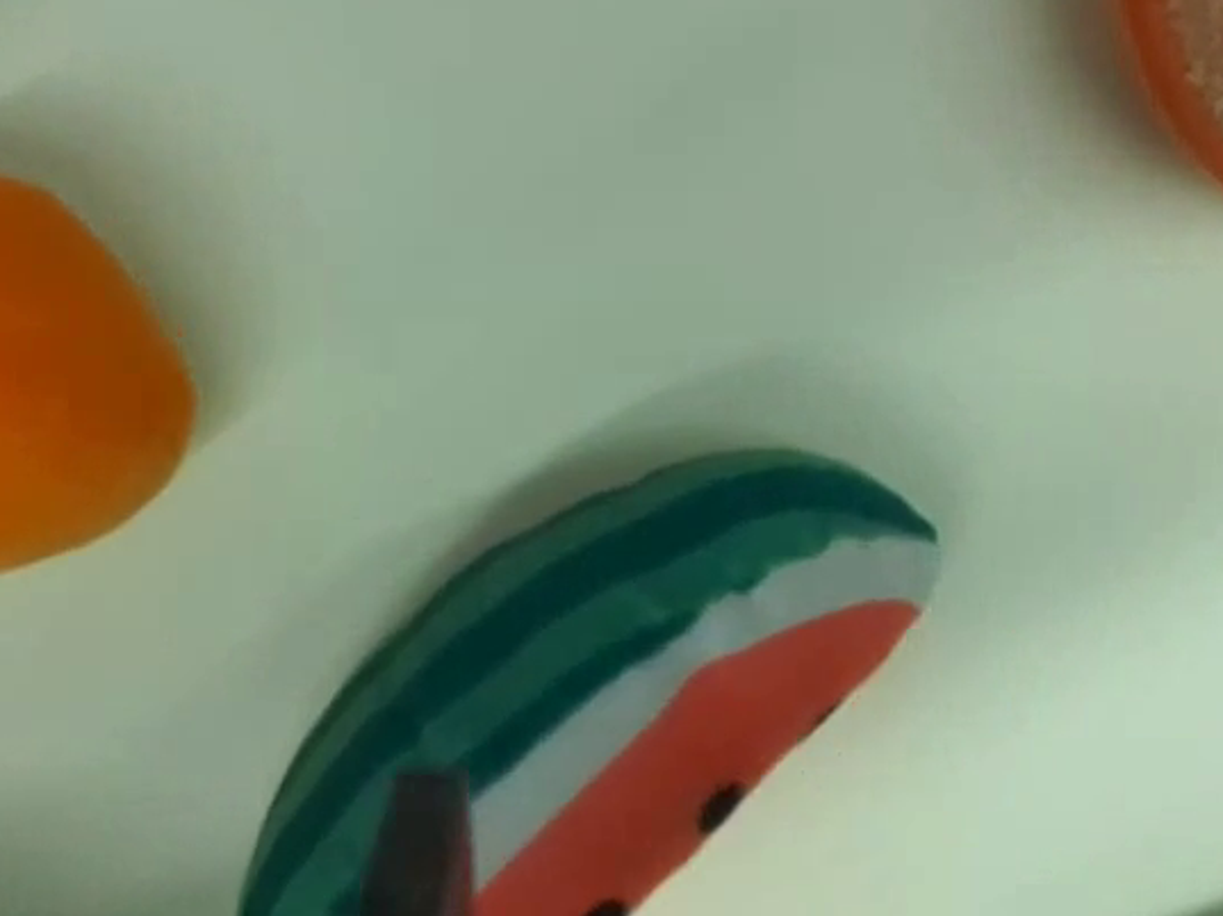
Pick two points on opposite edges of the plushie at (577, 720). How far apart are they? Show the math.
Actual size ≈ 4.9 cm
Edges: (437, 588), (702, 838)
Size in the image = √((702 − 437)² + (838 − 588)²) = 364 px
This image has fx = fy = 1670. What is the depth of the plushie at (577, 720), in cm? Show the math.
Depth = focal length × actual size ÷ size in the image = 1670 × 4.9 ÷ 364 = 22.5 cm
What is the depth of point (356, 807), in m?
0.218
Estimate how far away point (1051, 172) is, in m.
0.234
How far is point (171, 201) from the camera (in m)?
0.246
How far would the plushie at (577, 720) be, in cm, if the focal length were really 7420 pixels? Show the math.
Depth = focal length × actual size ÷ size in the image = 7420 × 4.9 ÷ 364 = 99.9 cm
